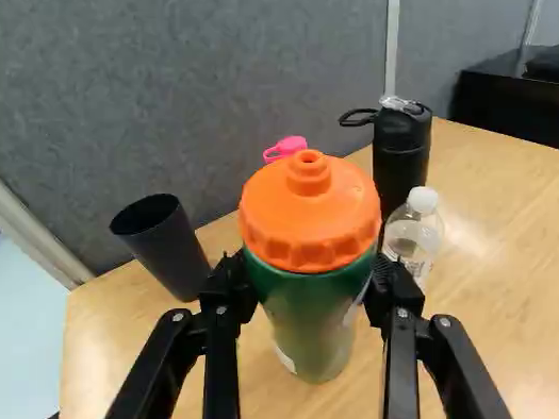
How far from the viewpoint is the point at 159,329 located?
121 millimetres

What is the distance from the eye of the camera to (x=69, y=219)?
50.1 centimetres

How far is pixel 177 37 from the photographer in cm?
44.2

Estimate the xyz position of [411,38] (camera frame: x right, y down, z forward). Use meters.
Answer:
(0.372, -0.484, 0.658)

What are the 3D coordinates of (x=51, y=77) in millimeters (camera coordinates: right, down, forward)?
(-331, -194, 398)

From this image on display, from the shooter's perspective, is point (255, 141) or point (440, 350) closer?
point (440, 350)

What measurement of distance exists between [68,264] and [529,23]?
1.72m

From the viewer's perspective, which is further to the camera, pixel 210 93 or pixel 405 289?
pixel 210 93

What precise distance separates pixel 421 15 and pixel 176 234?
2.693 feet

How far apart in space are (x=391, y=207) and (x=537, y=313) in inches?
9.58

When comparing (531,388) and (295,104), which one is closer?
(531,388)

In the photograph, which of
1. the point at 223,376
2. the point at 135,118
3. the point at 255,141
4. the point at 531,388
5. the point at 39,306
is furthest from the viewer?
the point at 39,306

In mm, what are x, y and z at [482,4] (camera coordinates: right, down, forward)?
(662, -673, 719)

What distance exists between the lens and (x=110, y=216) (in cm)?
53.2

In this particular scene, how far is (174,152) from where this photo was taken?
20.87 inches

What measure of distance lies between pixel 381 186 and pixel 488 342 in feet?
0.80

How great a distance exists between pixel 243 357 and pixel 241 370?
16 mm

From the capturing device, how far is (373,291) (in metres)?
0.14

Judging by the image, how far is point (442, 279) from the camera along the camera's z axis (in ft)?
1.22

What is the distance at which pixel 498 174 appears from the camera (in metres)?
0.52

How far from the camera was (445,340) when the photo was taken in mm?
103

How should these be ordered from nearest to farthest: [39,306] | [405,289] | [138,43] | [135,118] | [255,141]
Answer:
[405,289] → [138,43] → [135,118] → [255,141] → [39,306]

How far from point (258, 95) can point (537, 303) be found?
607 millimetres
